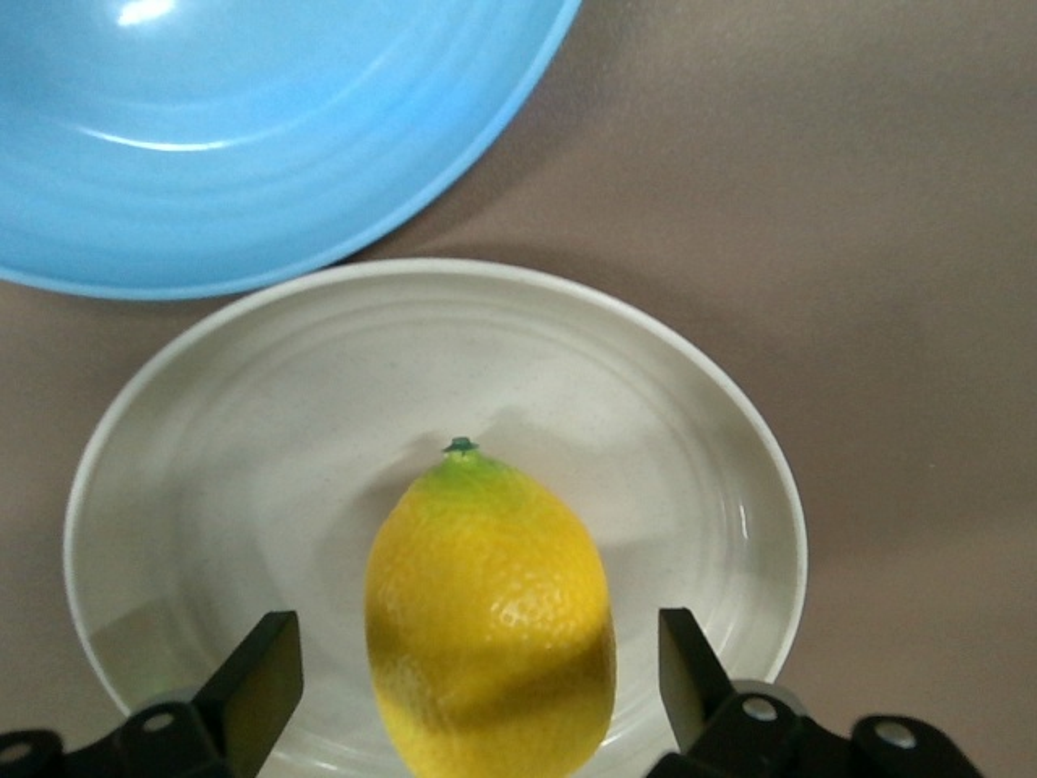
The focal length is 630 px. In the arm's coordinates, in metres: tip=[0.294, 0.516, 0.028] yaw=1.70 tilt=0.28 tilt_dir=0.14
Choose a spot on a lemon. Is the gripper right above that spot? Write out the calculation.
Lemon: at (488, 626)
Spot straight below the gripper: (481, 619)
Error right in the picture ≈ 0.003 m
Error up in the picture ≈ 0.025 m
Picture right, in the arm's axes = (cos(yaw), sin(yaw)) = (cos(1.70), sin(1.70)) = (-0.129, 0.992)
Picture up, in the arm's axes = (-sin(yaw), cos(yaw)) = (-0.992, -0.129)
Move = error right · picture right + error up · picture up = 0.003 · (-0.129, 0.992) + 0.025 · (-0.992, -0.129) = (-0.025, 0.000) m
New position = tip + move = (0.294, 0.516) + (-0.025, 0.000) = (0.269, 0.516) m
Length of the move = √((-0.025)² + 0.000²) = 0.025 m
Lined up (within 0.02 m)? 0.025 ≥ 0.02, so no
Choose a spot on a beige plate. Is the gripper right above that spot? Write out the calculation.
Beige plate: at (211, 438)
Spot straight below the gripper: (481, 619)
Error right in the picture ≈ -0.069 m
Error up in the picture ≈ 0.046 m
Picture right, in the arm's axes = (cos(yaw), sin(yaw)) = (cos(1.70), sin(1.70)) = (-0.129, 0.992)
Picture up, in the arm's axes = (-sin(yaw), cos(yaw)) = (-0.992, -0.129)
Move = error right · picture right + error up · picture up = -0.069 · (-0.129, 0.992) + 0.046 · (-0.992, -0.129) = (-0.037, -0.074) m
New position = tip + move = (0.294, 0.516) + (-0.037, -0.074) = (0.257, 0.442) m
Length of the move = √((-0.037)² + (-0.074)²) = 0.083 m
Lined up (within 0.02 m)? 0.083 ≥ 0.02, so no
